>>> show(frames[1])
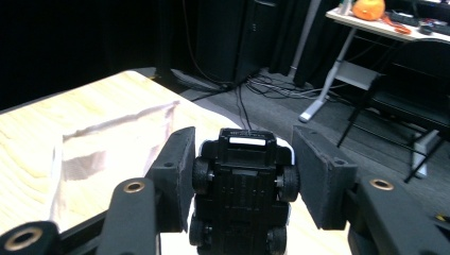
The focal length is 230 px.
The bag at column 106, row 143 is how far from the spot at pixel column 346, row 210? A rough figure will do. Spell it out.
two hundred fifty-eight millimetres
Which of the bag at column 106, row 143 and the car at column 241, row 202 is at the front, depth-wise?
the car
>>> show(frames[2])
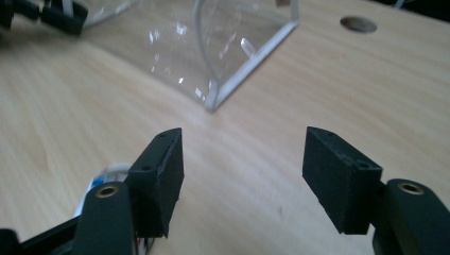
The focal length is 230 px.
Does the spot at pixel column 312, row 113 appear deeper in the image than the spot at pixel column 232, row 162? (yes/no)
yes
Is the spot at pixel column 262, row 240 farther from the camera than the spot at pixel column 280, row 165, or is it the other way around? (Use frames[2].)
the spot at pixel column 280, row 165
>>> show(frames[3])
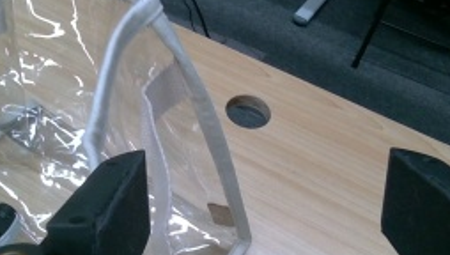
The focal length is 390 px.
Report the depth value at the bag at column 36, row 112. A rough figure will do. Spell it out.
three hundred seventy-one millimetres
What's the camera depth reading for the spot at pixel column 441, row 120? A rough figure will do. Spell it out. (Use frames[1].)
one thousand one hundred sixty-four millimetres
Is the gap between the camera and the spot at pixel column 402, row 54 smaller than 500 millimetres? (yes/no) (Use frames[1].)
no
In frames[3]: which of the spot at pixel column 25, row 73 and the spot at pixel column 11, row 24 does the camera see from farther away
the spot at pixel column 25, row 73
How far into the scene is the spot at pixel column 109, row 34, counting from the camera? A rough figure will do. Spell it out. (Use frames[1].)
one thousand four hundred thirty-one millimetres
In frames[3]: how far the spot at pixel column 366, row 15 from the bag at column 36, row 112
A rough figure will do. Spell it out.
one thousand seven hundred eleven millimetres
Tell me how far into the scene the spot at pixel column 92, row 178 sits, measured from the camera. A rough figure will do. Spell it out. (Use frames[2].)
one hundred seventy-eight millimetres
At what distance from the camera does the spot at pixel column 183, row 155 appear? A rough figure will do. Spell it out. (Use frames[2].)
one hundred ninety millimetres
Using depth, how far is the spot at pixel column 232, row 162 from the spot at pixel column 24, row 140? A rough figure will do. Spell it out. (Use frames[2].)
one hundred eighty-two millimetres
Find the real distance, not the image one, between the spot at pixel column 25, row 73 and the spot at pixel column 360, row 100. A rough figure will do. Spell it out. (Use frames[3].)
one thousand two hundred fifty-four millimetres
